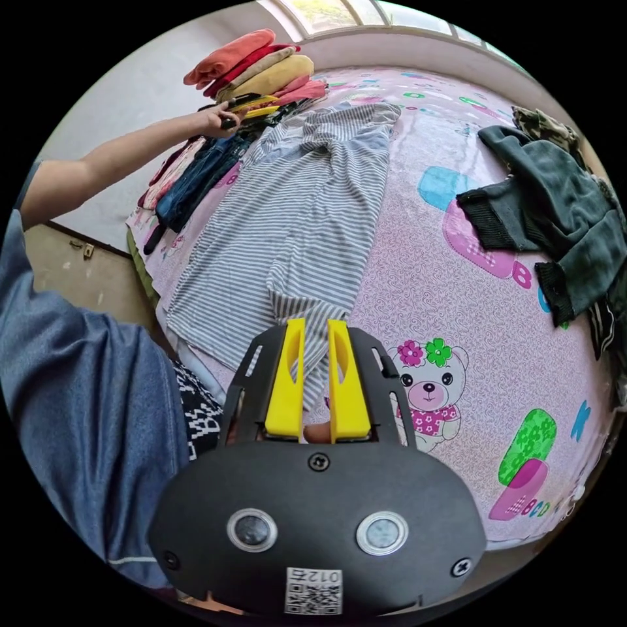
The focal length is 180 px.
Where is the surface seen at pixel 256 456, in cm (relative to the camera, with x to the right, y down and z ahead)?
(-1.8, 4.1, 4.5)

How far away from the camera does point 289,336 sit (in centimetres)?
9.9

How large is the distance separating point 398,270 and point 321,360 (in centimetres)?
16.5

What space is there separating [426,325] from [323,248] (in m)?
0.186

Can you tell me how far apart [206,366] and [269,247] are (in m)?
0.255

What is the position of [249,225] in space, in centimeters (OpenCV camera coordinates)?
(-14.0, -20.2, 35.2)

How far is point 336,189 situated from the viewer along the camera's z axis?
292 mm

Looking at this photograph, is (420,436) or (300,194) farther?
(300,194)

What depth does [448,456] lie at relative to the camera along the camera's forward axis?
0.164 meters

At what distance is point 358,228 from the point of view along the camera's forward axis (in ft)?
0.849

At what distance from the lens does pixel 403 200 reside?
0.255 metres

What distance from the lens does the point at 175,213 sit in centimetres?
41.7

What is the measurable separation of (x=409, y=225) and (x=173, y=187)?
87.0 centimetres

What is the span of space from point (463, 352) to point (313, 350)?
0.202 meters

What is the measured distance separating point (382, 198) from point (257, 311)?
291mm

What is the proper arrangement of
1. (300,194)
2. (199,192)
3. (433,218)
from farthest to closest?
(199,192), (300,194), (433,218)

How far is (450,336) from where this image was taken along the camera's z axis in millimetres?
200

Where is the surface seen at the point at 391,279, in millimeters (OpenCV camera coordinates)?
(107, -56, 241)

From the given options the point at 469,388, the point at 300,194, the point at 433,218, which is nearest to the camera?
the point at 469,388

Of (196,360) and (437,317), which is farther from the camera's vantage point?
(196,360)

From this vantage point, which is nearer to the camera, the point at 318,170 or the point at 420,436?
the point at 420,436

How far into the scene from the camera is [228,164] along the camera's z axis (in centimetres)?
45.8

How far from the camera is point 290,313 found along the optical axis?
10.44 inches
